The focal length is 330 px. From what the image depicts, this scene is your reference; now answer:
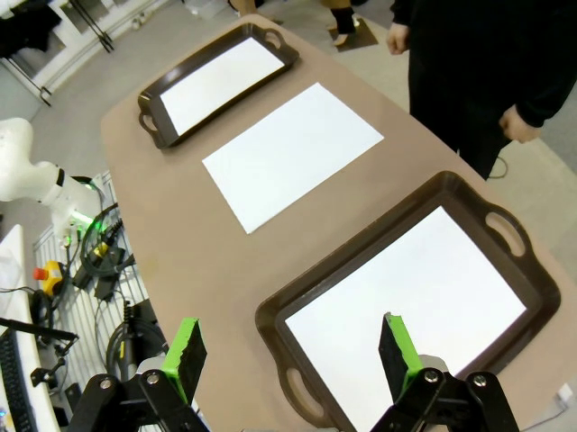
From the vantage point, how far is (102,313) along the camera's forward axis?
74.4 centimetres

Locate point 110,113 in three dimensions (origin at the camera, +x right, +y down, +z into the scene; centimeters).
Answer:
(-54.6, -33.7, 85.2)

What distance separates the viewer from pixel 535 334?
33.9cm

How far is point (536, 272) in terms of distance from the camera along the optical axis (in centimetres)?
37.8

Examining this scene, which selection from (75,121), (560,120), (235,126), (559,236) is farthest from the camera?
(75,121)

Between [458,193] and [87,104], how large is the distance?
3282mm

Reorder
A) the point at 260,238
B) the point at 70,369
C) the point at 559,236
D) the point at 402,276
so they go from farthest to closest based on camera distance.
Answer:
the point at 559,236 > the point at 70,369 > the point at 260,238 > the point at 402,276

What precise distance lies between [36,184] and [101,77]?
9.286ft

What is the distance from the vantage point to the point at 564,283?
1.209 feet

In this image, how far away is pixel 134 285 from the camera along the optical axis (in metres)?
0.749

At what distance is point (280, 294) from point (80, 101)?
3351 millimetres

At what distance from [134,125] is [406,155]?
0.683m

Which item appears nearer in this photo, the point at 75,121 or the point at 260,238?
the point at 260,238

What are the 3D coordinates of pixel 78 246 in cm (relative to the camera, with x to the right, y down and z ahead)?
(-61.1, 6.4, 80.8)

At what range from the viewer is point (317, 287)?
479 millimetres

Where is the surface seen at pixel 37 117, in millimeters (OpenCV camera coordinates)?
(-3097, -1313, 2987)

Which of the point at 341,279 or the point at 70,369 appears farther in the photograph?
the point at 70,369

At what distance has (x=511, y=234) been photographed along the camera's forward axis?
423 millimetres

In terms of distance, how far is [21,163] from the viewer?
0.575 meters

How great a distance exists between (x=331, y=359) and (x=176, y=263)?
12.82 inches

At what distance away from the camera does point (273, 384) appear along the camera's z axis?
1.462ft

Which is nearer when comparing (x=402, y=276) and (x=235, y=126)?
(x=402, y=276)

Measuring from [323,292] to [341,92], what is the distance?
1.344ft
